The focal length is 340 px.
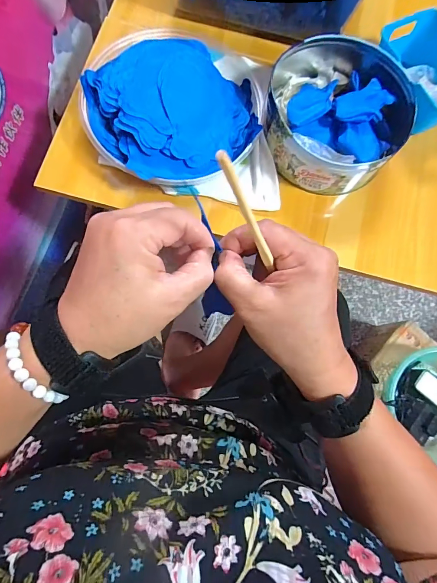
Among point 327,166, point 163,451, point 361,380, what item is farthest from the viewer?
point 327,166

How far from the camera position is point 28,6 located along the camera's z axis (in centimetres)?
46.8

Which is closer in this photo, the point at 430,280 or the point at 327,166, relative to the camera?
the point at 327,166

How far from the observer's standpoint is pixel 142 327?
8.53 inches

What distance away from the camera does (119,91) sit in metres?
0.418

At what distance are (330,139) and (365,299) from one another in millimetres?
615

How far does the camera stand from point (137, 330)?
0.710 ft

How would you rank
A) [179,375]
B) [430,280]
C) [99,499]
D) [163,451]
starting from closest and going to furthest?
1. [99,499]
2. [163,451]
3. [430,280]
4. [179,375]

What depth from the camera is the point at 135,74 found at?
1.381 ft

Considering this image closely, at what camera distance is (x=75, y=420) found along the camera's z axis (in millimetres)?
351

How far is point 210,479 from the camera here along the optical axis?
0.746ft

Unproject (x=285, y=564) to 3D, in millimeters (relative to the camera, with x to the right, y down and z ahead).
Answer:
(36, 148, 183)

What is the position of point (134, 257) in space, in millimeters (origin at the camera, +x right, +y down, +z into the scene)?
(-51, -21, 205)

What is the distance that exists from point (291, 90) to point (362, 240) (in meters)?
0.239

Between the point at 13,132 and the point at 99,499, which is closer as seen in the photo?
the point at 99,499

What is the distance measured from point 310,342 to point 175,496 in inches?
5.15

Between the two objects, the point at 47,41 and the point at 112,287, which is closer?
the point at 112,287

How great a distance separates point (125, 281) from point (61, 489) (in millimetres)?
125

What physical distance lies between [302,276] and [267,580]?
16.9 centimetres

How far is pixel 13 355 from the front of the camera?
0.209m

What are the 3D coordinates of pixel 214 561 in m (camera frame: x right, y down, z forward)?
(-0.002, 0.141, 0.178)

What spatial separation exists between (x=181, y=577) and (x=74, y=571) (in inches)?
2.02

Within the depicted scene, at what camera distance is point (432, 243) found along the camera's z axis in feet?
1.544
